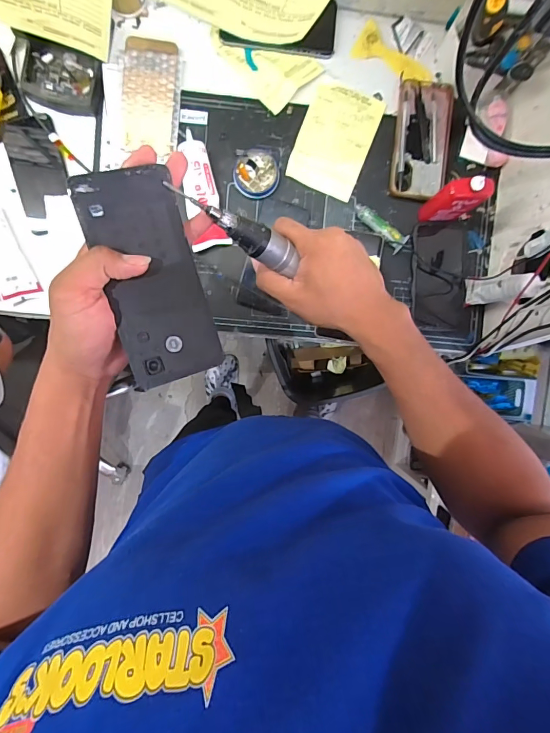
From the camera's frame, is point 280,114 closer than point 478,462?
No

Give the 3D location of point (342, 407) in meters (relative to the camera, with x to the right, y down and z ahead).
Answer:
(0.240, 0.144, 1.357)

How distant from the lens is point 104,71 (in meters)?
0.517

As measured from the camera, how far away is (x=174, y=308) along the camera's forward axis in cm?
31.1

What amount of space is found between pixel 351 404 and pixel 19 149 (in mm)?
1148

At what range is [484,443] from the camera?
33.3 centimetres

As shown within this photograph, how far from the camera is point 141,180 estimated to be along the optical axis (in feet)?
0.927

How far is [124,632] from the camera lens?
6.16 inches

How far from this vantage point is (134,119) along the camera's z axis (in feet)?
1.715

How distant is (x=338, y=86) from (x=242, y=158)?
174mm

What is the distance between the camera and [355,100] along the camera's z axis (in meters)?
0.551

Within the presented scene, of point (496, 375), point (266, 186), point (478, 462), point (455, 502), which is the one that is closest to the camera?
point (478, 462)

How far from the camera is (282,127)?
0.551 metres

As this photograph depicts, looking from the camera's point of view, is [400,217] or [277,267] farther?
[400,217]

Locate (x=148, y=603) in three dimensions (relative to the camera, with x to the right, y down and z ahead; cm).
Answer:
(-5.5, 10.3, 16.6)

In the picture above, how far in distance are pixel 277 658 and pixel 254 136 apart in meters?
0.602

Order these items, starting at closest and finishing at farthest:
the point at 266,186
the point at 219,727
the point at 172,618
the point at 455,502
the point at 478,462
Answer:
the point at 219,727 → the point at 172,618 → the point at 478,462 → the point at 455,502 → the point at 266,186

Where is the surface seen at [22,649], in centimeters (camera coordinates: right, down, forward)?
(-11.0, 12.4, 16.8)

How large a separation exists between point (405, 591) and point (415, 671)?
0.097 ft

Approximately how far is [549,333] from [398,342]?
9.42 inches

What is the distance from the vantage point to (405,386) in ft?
1.158

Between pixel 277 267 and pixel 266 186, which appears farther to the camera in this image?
pixel 266 186
